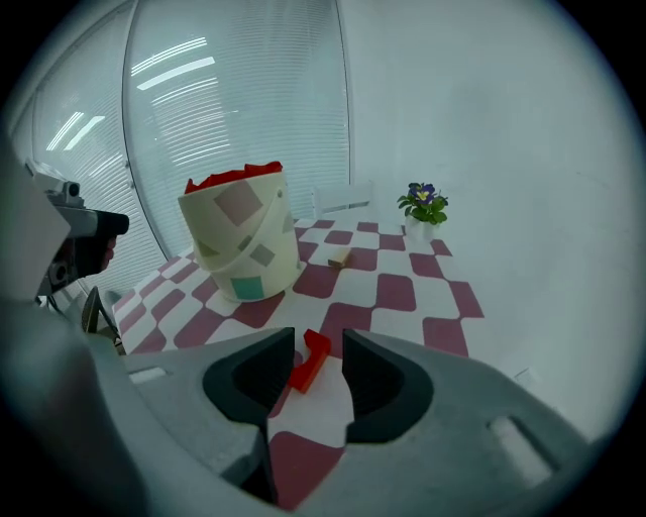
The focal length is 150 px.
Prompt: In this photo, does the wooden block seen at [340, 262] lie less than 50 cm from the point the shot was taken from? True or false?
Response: True.

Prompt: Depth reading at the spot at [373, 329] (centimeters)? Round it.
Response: 19

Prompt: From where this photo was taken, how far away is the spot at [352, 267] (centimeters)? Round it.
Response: 30

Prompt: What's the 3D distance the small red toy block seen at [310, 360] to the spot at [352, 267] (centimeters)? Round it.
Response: 20

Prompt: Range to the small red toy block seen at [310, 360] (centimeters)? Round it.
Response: 15

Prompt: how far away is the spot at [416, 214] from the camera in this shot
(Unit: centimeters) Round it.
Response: 31

